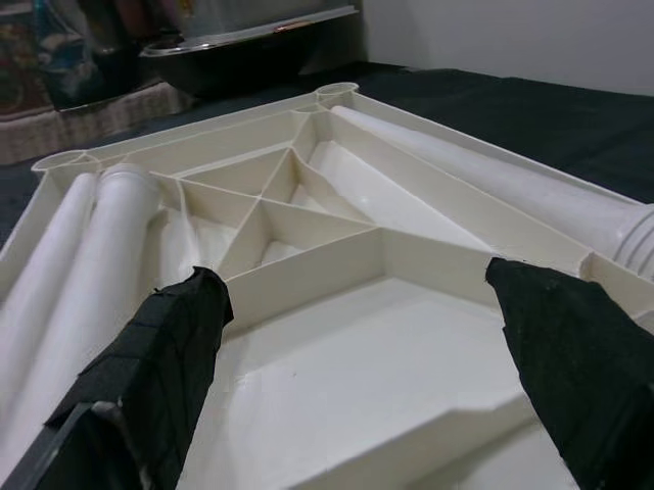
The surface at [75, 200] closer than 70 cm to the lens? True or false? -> true
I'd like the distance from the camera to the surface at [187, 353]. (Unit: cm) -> 8 cm
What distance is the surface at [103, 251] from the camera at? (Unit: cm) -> 25 cm
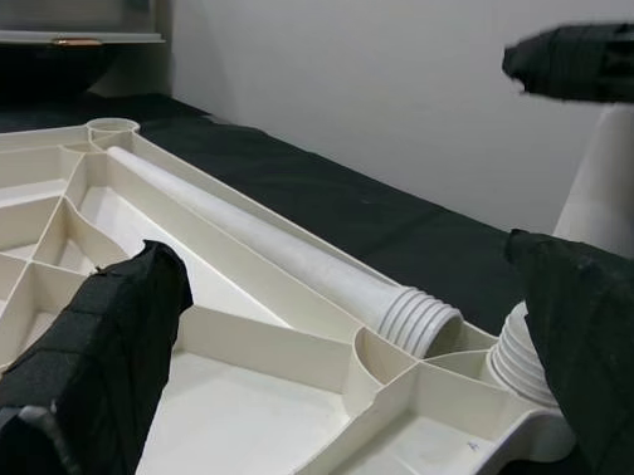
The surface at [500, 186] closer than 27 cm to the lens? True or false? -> false
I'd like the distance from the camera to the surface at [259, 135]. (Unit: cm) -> 69 cm
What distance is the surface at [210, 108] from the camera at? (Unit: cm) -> 77 cm
